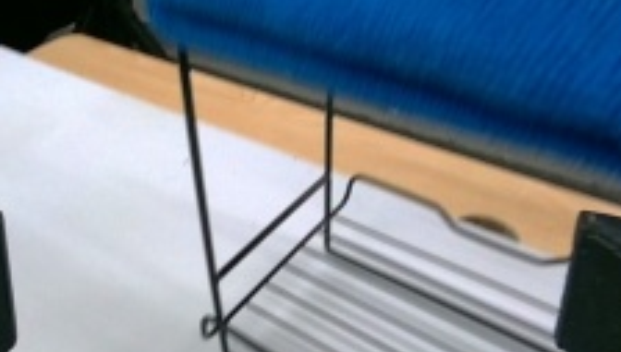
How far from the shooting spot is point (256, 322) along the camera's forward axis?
35.6cm

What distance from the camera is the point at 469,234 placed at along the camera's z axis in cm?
42.0

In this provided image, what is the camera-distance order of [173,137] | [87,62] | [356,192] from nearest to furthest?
[356,192] → [173,137] → [87,62]

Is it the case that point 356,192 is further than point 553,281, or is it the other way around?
point 356,192

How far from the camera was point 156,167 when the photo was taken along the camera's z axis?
1.569ft

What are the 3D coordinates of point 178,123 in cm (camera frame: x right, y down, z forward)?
(-11.9, -4.7, 53.0)

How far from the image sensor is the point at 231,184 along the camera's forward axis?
461 mm

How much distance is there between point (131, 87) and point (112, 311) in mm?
325

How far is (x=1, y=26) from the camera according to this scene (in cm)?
153.8

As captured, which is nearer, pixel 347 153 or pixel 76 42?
pixel 347 153

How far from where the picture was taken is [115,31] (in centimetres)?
166.9

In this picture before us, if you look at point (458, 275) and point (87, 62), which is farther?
point (87, 62)

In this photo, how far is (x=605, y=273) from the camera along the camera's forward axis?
3.53 inches

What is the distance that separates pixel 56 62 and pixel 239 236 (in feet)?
1.298

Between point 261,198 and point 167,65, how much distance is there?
28.2cm

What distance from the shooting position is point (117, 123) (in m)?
0.531

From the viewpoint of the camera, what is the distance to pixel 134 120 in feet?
1.750

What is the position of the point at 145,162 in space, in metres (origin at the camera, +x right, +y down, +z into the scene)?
(-0.136, -0.012, 0.483)

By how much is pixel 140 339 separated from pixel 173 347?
0.022 meters

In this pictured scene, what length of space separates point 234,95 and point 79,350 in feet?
1.084

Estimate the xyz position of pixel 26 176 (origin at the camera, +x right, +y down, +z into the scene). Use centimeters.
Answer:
(-23.3, 0.0, 46.9)

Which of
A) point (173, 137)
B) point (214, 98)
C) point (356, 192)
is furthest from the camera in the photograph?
point (214, 98)

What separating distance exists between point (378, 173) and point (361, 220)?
7.7 cm
